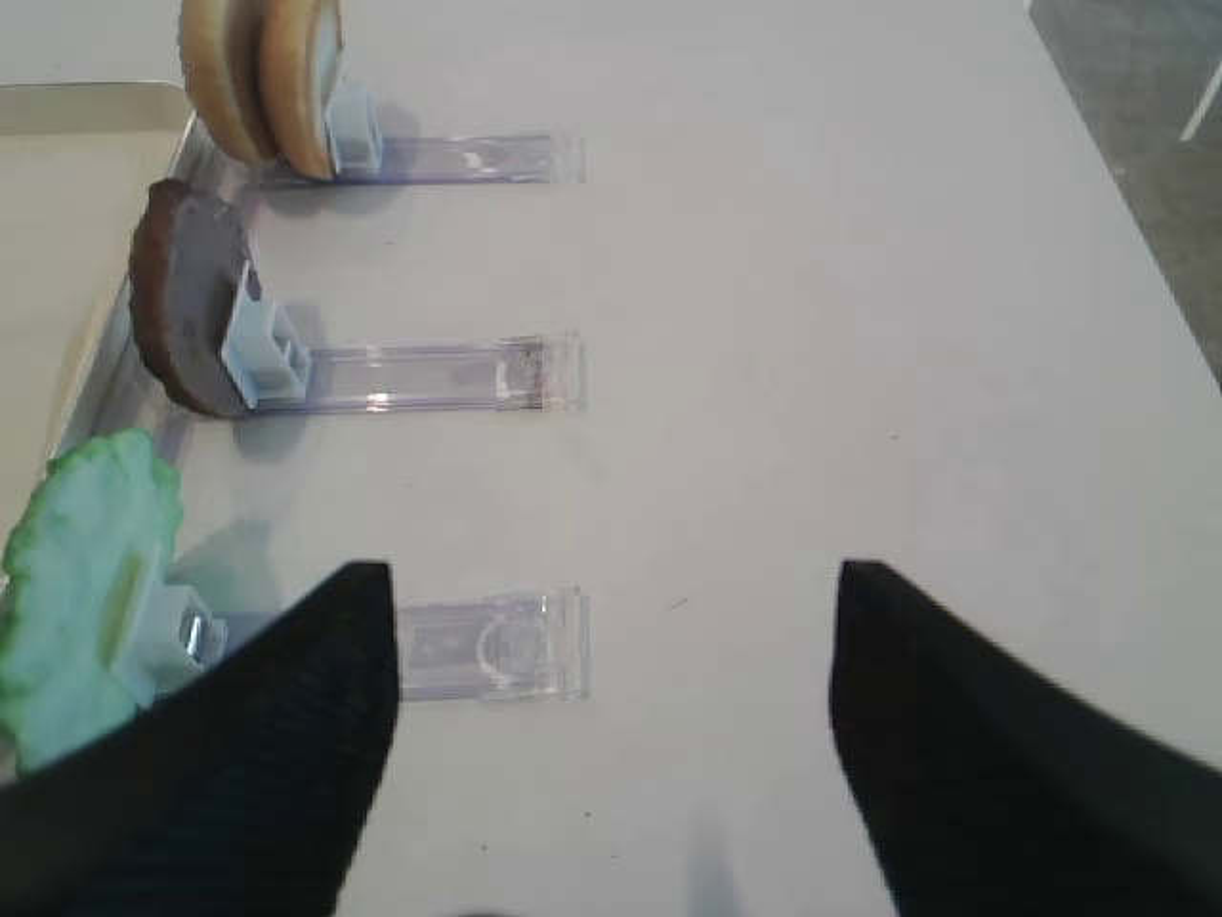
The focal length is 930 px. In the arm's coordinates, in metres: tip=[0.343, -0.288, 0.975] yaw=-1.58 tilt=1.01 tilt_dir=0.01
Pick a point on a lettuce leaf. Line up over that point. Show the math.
Lettuce leaf: at (86, 575)
Going straight down, the gripper lands at: (628, 903)
Offset right in the image: about -0.154 m
Offset up in the image: about 0.073 m
Image right, in the arm's axes = (cos(yaw), sin(yaw)) = (cos(-1.58), sin(-1.58)) = (-0.009, -1.000)
Image up, in the arm's axes = (-sin(yaw), cos(yaw)) = (1.000, -0.009)
Move = offset right * image right + offset up * image up = -0.154 * (-0.009, -1.000) + 0.073 * (1.000, -0.009) = (0.074, 0.153) m
Goal = tip + move = (0.343, -0.288) + (0.074, 0.153) = (0.417, -0.135) m
Distance to move = sqrt(0.074^2 + 0.153^2) = 0.170 m
Lined up already (within 0.02 m)? 0.170 >= 0.02, so no
